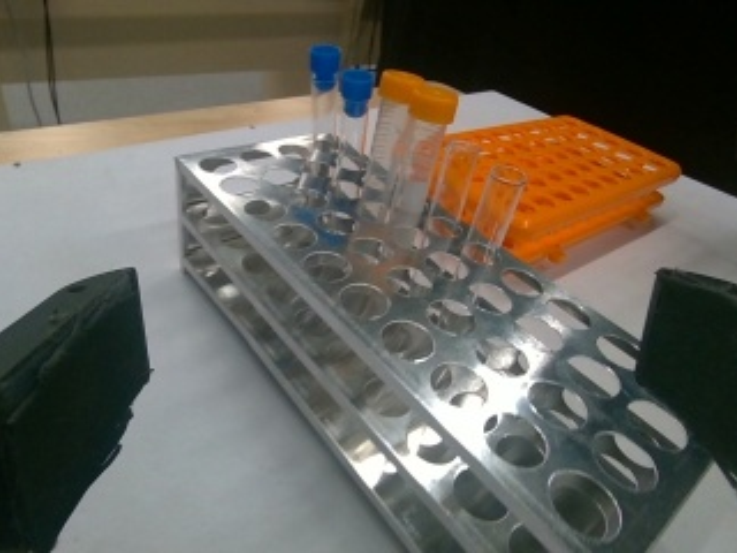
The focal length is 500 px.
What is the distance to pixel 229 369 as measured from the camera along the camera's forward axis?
0.238 m

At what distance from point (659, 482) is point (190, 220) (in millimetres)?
228

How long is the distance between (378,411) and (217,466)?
0.071 m

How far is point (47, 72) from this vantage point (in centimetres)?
129.2

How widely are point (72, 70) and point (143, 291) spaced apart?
55.80 inches

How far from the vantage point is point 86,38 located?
51.98 inches

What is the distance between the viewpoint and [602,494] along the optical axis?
0.141 metres

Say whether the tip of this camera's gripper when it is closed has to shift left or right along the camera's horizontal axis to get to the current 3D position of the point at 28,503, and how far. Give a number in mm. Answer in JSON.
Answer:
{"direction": "left", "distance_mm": 44}

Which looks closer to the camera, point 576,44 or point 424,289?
point 424,289

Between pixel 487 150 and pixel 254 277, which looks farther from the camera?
pixel 487 150

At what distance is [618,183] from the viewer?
1.299 ft

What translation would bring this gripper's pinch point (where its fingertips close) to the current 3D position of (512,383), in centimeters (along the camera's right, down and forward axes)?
(4.4, 3.3, 5.5)

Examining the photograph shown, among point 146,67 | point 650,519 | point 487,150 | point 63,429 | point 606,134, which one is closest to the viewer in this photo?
point 63,429

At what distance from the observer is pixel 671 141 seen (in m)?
1.104

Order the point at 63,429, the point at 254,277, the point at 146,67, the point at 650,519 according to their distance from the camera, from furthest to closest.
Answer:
the point at 146,67 > the point at 254,277 > the point at 650,519 > the point at 63,429

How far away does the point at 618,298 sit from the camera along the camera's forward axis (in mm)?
358

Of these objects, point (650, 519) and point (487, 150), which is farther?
point (487, 150)

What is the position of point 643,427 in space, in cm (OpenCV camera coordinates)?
(8.8, 4.8, 16.5)

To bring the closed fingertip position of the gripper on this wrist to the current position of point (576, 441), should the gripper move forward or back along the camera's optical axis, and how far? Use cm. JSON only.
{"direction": "forward", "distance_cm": 4.1}

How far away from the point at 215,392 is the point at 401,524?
0.329ft

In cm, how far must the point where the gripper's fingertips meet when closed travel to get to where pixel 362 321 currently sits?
6.5

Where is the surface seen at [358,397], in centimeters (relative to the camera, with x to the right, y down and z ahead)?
(-0.4, 4.5, 18.7)

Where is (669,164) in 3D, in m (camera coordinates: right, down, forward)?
(0.260, -0.097, 0.448)

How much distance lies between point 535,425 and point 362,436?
0.074 metres

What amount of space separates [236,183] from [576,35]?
1.243 meters

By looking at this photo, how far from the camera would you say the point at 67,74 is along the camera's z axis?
134.4 centimetres

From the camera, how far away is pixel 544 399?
0.164 metres
